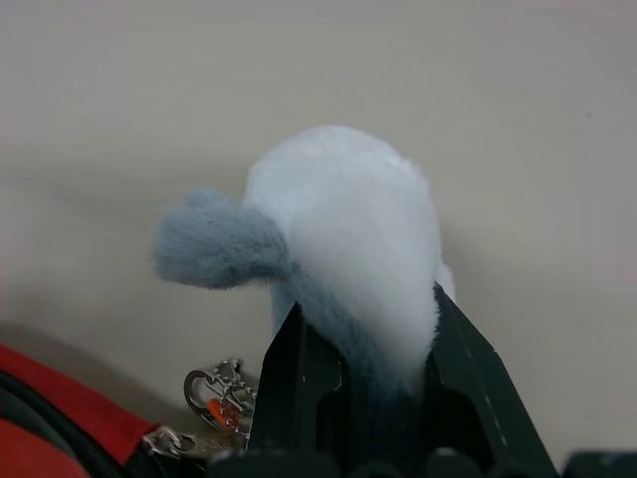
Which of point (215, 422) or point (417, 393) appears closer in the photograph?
point (417, 393)

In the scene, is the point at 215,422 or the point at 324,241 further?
the point at 215,422

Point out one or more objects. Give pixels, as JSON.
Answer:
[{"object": "small metal chain", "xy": [214, 393]}]

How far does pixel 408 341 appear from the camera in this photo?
0.206 ft

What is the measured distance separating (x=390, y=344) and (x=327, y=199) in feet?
0.09

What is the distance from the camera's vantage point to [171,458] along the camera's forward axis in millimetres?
91

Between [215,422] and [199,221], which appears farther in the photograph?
[215,422]

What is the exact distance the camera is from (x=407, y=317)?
0.205 ft

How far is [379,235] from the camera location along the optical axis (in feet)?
0.21

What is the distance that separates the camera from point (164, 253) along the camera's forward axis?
0.06 metres

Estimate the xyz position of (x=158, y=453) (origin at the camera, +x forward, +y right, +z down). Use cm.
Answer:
(9.1, -3.6, 5.0)

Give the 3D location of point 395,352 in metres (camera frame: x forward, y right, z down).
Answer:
(0.063, 0.013, 0.018)

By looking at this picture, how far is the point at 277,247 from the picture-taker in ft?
0.22

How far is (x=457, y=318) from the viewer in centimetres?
7.1

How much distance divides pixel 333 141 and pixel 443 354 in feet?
0.15

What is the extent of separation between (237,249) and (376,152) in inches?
1.39

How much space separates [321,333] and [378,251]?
0.02 m

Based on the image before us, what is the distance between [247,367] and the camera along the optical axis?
128 millimetres
